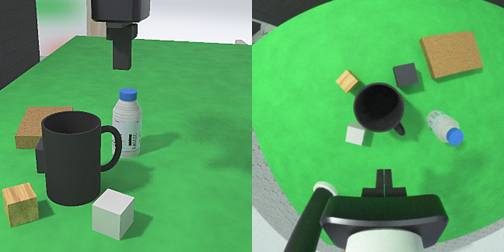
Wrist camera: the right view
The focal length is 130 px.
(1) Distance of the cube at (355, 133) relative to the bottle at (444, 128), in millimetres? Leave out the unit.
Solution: 188
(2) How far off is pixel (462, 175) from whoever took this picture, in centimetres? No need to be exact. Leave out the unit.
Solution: 36
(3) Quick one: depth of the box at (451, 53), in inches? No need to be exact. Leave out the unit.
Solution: 9
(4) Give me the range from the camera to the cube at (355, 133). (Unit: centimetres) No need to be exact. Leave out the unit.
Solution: 30
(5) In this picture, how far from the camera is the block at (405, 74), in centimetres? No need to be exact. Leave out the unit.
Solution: 25
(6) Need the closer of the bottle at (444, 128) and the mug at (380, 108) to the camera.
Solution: bottle
